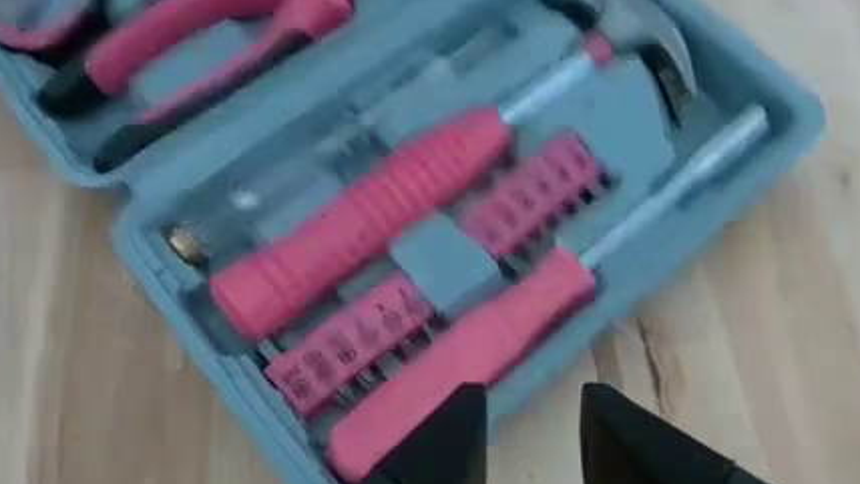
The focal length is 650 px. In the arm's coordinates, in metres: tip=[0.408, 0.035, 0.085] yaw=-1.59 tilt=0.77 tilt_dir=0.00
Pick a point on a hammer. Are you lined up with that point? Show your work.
Hammer: at (290, 272)
Going straight down, the gripper lands at: (514, 480)
Offset right in the picture ≈ -0.065 m
Offset up in the picture ≈ 0.056 m
Picture right, in the arm's axes = (cos(yaw), sin(yaw)) = (cos(-1.59), sin(-1.59)) = (-0.019, -1.000)
Picture up, in the arm's axes = (-sin(yaw), cos(yaw)) = (1.000, -0.019)
Move = offset right × picture right + offset up × picture up = -0.065 × (-0.019, -1.000) + 0.056 × (1.000, -0.019) = (0.057, 0.064) m
Goal = tip + move = (0.408, 0.035) + (0.057, 0.064) = (0.465, 0.099) m
Length of the move = √(0.057² + 0.064²) = 0.086 m
Lined up (within 0.02 m)? 0.086 ≥ 0.02, so no
